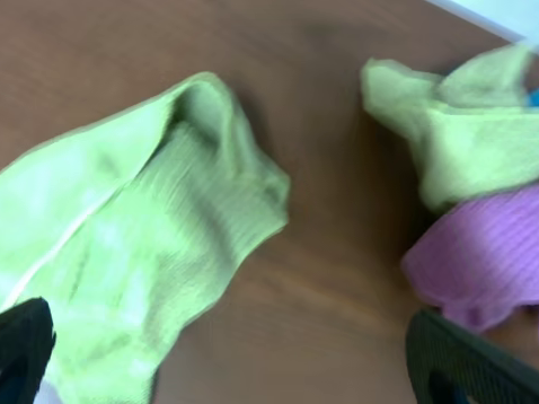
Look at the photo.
To get my fingers lined up with the purple cloth at (500, 257), which way and how far do I move sideways in m?
right: 0.200
What forward advance puts the fingertips level with the purple cloth at (500, 257) in m?
0.155
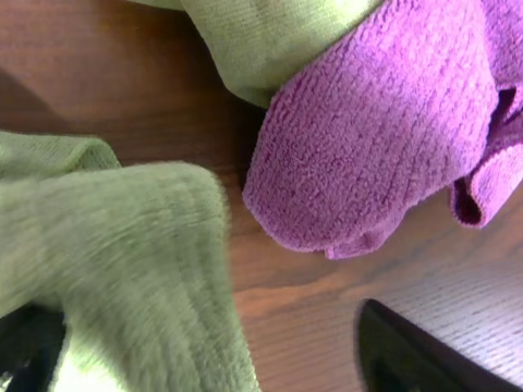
To get my fingers lined up with the purple cloth at (413, 114), which way and how far do I move sideways in m?
right: 0.091
What forward advance puts the fingertips level with the purple cloth at (413, 114) in m?
0.087
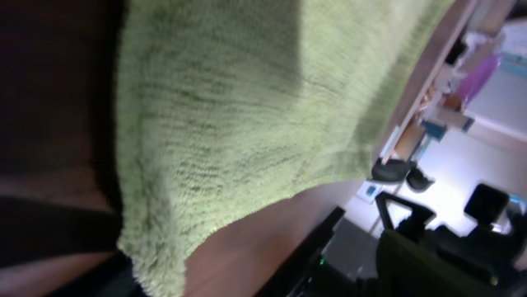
What forward advance puts the fingertips level with the cloth at (262, 81) in m?
0.028
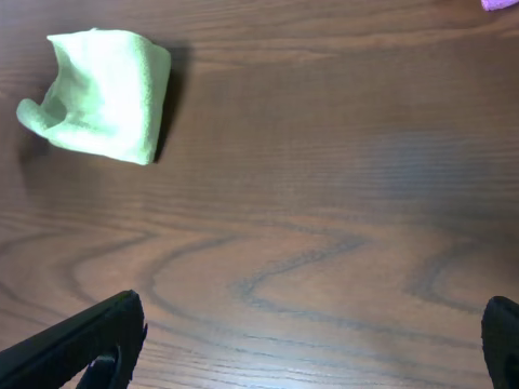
What forward advance puts the fingertips level with the cloth at (97, 115) in m?
0.286
